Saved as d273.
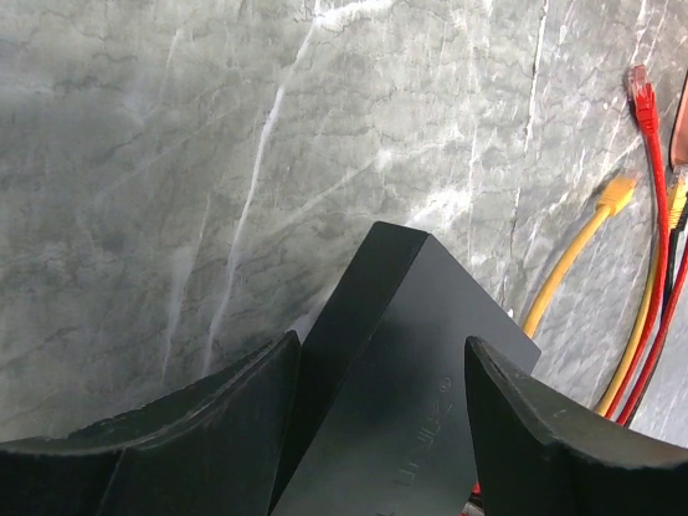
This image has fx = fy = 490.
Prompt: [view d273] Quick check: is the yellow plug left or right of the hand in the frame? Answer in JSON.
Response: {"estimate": "right"}

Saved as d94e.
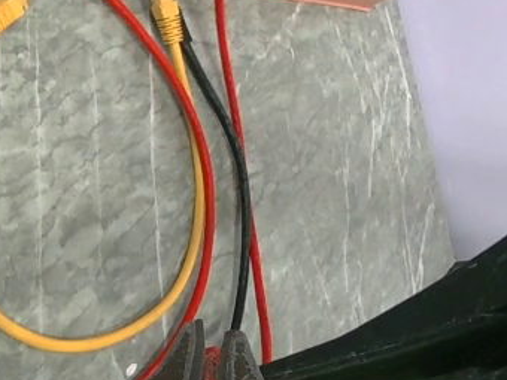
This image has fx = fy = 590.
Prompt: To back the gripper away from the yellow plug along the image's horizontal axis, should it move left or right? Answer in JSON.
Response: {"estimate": "right"}

